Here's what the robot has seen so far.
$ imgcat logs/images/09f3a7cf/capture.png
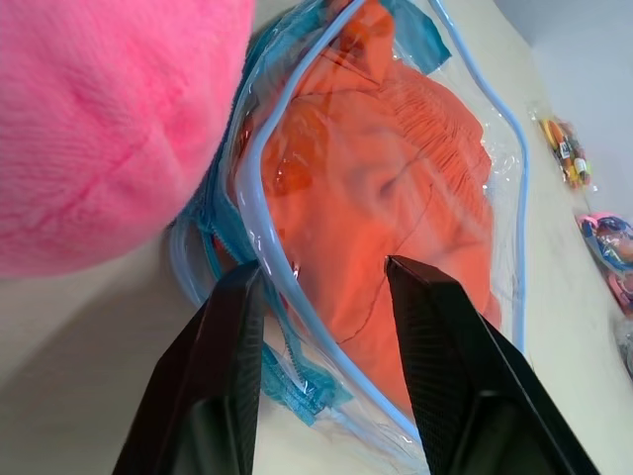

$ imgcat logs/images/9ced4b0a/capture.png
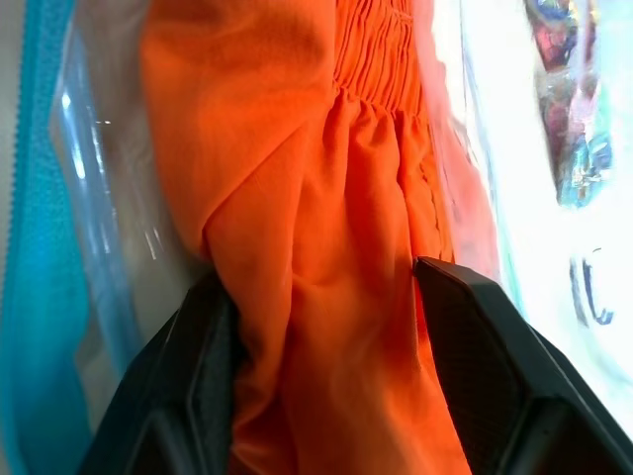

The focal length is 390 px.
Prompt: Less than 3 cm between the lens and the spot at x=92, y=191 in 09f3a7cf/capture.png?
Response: nope

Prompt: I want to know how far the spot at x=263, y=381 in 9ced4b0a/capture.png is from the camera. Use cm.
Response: 8 cm

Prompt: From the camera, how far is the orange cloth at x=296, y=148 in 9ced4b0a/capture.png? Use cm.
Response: 8 cm

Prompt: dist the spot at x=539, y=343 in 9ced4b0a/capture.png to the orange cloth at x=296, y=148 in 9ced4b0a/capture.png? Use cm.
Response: 6 cm

